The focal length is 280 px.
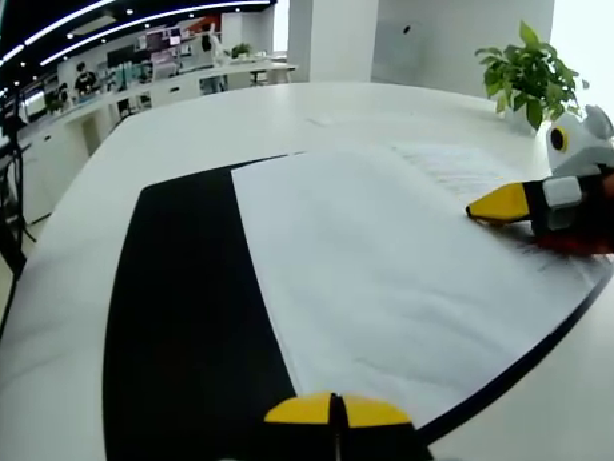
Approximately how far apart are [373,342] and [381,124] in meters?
0.427

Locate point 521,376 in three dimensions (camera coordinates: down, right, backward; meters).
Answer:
(0.079, 0.120, -0.108)

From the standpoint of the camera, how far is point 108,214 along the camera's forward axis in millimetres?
255

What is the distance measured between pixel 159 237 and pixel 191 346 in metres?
0.117

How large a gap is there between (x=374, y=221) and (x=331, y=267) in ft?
0.204

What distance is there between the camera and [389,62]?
9.727ft

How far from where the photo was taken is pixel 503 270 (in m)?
0.167

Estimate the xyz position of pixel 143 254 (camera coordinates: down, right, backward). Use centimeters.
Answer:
(1.5, -13.2, -19.9)

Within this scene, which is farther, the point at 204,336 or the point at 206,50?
the point at 206,50

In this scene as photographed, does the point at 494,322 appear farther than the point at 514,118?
No

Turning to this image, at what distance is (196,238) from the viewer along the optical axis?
0.212m

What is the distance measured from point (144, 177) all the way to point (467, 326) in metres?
0.381

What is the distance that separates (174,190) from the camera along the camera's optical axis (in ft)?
0.928

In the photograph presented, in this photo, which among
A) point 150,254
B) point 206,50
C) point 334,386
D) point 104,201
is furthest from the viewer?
point 206,50

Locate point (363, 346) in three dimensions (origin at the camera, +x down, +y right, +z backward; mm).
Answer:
(59, 28, -133)

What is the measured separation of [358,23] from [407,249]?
3021 mm

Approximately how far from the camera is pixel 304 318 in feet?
0.490

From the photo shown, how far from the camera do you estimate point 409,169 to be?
29.4 cm

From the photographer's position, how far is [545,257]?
17.5 centimetres

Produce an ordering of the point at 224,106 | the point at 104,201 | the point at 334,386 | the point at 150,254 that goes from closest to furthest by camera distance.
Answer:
the point at 334,386 < the point at 150,254 < the point at 104,201 < the point at 224,106

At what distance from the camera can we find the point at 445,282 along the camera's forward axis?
16.3 cm

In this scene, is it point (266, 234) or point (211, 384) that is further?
point (266, 234)

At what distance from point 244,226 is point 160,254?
2.82 inches
